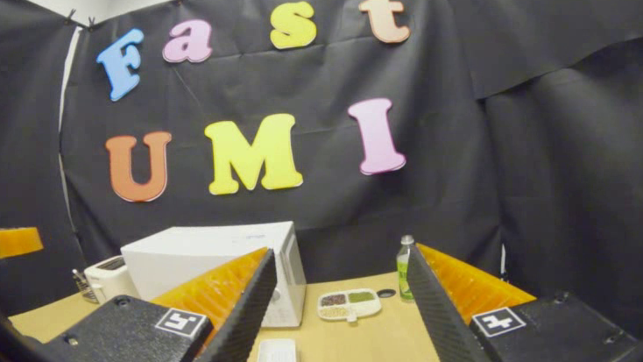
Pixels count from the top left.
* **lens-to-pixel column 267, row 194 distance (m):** 0.98
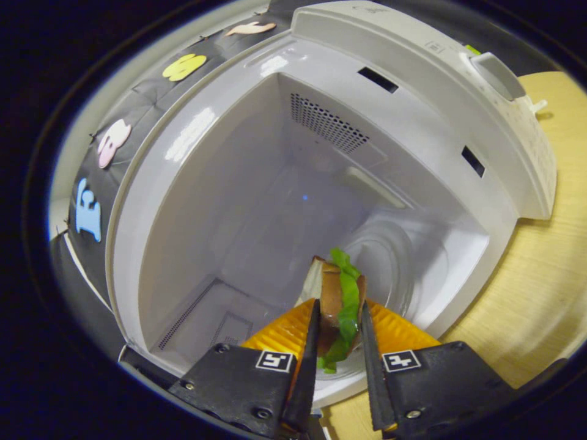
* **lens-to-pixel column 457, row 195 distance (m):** 0.08
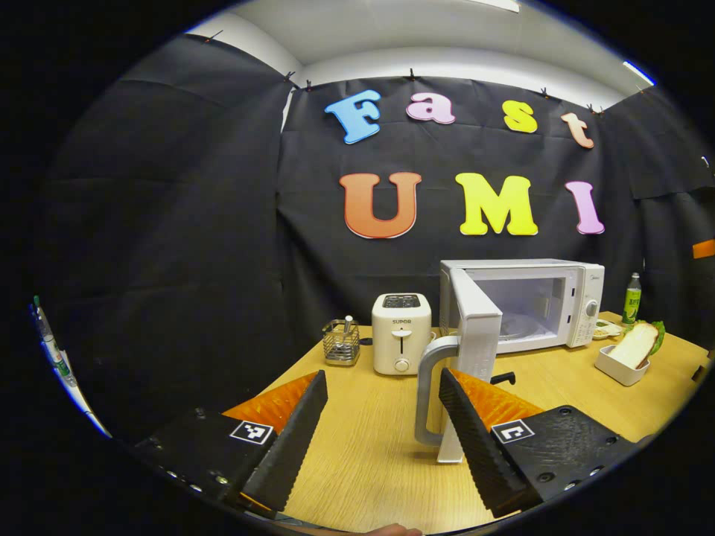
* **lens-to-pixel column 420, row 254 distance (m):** 0.83
